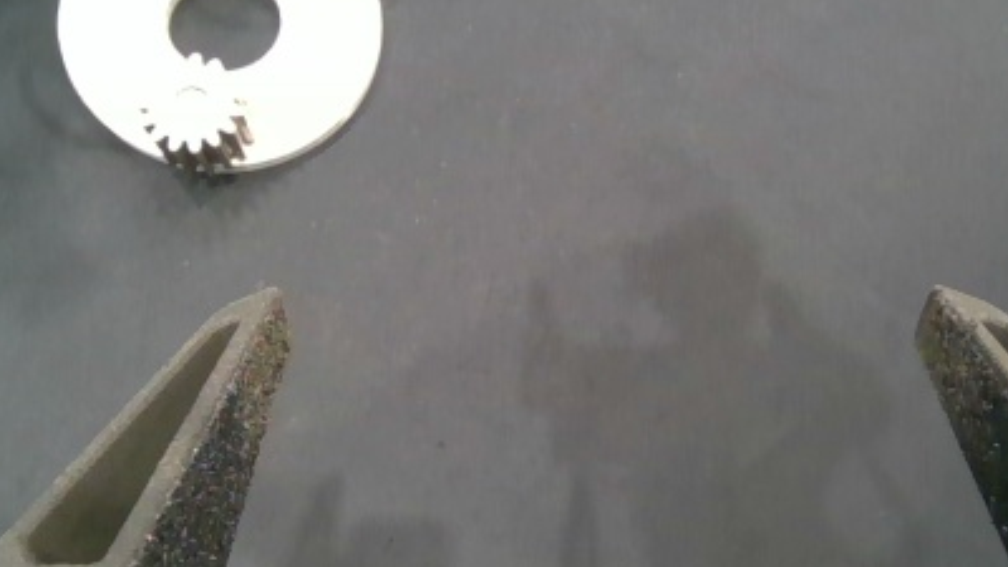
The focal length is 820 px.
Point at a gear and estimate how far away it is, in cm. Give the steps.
Pixel: (195, 122)
Edges: (173, 81), (231, 167)
Span in pixels = √((231 - 173)² + (167 - 81)²) = 104 px
Real span ≈ 4.5 cm
Distance from the camera = focal length × real span / span in pixels = 820 × 4.5 / 104 = 35.5 cm
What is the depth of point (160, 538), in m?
0.082
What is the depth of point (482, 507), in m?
0.346
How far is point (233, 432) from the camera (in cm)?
10.2
